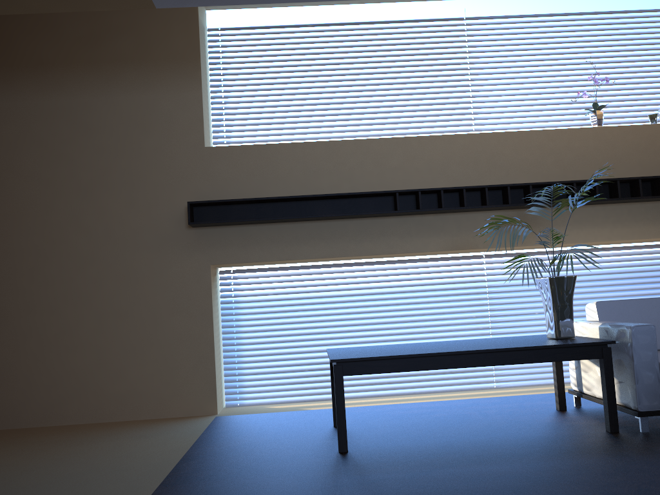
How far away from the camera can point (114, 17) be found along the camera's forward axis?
5.55 metres

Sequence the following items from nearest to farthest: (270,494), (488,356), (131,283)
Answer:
(270,494)
(488,356)
(131,283)

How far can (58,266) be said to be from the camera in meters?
5.36

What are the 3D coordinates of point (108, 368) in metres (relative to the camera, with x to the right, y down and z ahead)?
(-2.06, 0.99, 5.31)

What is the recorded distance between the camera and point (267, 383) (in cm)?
570

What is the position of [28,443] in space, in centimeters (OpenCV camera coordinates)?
(-241, 145, 456)

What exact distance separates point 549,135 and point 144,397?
4.63 meters

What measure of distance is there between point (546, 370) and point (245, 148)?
3.74 m

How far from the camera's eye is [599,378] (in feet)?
13.8

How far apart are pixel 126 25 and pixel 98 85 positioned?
2.14ft

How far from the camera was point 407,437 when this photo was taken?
157 inches

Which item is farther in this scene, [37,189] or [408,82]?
[408,82]

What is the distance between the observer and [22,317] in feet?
17.4

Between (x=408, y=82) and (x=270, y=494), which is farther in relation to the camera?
(x=408, y=82)

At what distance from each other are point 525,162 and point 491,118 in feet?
2.25

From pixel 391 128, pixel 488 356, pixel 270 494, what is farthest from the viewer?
pixel 391 128

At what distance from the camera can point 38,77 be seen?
548 cm

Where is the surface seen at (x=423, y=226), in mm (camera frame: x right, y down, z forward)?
(898, -347, 5510)

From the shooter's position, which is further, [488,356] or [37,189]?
[37,189]

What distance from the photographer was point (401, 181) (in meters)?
5.54

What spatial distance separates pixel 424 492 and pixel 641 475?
112 centimetres

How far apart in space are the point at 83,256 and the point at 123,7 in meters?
2.45

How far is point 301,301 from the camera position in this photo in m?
5.78
